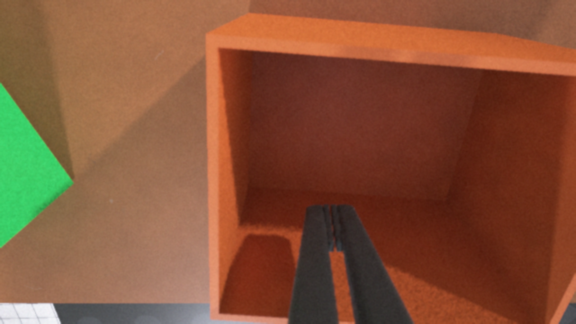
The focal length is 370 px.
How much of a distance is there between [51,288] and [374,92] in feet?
0.700

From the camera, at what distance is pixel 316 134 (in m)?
0.174

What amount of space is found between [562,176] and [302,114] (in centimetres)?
9.9

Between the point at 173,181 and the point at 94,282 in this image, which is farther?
the point at 94,282

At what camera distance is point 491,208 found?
0.482ft

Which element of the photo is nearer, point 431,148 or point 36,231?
point 431,148

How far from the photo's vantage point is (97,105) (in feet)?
0.566

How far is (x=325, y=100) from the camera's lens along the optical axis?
16.7 centimetres

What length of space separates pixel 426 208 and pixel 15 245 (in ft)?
0.723

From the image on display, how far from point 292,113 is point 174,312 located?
146 mm

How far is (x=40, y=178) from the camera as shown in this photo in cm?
17.0

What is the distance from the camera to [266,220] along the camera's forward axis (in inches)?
6.27

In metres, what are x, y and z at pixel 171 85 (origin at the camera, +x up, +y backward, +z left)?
(0.034, -0.168, 0.053)

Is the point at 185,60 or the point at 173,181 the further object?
the point at 173,181

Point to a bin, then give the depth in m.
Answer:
(398,156), 0.178 m

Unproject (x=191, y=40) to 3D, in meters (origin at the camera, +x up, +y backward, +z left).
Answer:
(0.052, -0.160, 0.042)

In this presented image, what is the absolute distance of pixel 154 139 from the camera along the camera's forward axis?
7.06 inches

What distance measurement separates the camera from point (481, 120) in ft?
0.524
